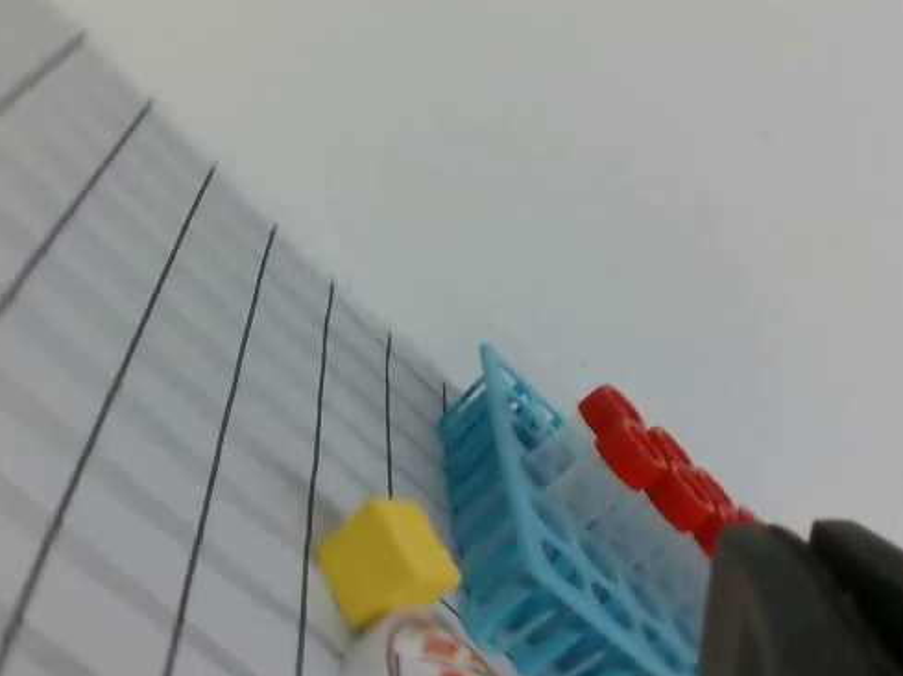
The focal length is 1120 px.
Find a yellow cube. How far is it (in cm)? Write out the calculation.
Pixel: (383, 562)
Edges: (331, 587), (436, 534)
Span in the image = √((436 - 331)² + (587 - 534)²) = 118 px
Physical span ≈ 4.7 cm
Distance = focal length × physical span / span in the image = 1120 × 4.7 / 118 = 44.6 cm
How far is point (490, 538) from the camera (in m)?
0.51
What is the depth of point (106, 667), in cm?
30.7
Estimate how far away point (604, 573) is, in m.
0.50
